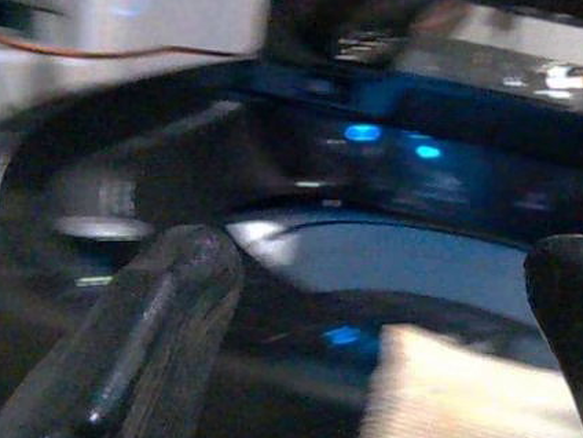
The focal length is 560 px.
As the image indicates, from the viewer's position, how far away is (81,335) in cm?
7.0

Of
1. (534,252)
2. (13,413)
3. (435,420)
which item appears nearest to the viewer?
(13,413)

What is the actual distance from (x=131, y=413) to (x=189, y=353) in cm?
1.5

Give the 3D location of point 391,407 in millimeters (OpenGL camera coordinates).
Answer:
(30, -56, -167)

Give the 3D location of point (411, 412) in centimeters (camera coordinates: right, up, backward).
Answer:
(3.6, -5.8, -16.6)

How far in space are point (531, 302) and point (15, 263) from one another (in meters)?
0.195

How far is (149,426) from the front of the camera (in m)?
0.069

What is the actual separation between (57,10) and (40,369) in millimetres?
1102

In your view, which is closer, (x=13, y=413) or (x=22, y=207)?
(x=13, y=413)

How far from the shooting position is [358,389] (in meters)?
0.170

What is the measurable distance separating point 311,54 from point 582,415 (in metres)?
0.521

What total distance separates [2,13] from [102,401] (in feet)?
3.541

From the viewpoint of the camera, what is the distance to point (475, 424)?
0.163 m

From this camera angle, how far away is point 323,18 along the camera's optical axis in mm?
547

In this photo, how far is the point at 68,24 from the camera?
1032mm

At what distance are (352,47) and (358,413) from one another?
461mm

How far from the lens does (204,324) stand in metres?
0.086

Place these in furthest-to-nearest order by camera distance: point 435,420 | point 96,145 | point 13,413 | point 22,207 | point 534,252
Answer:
point 96,145 → point 22,207 → point 435,420 → point 534,252 → point 13,413

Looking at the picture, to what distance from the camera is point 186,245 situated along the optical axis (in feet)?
0.298

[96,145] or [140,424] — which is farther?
[96,145]

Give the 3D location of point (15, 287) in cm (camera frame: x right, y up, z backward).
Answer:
(-9.8, -2.4, -20.9)

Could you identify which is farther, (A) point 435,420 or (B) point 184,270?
(A) point 435,420

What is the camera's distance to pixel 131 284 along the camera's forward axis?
7.8 centimetres
